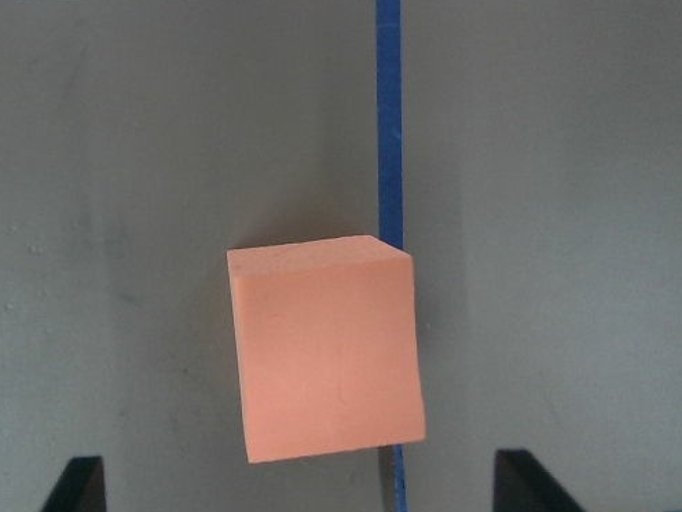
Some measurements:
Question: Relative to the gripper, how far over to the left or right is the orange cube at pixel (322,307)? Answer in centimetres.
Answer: 1.1 centimetres to the right

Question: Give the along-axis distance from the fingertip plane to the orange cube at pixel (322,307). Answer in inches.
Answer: Approx. 1.7 inches

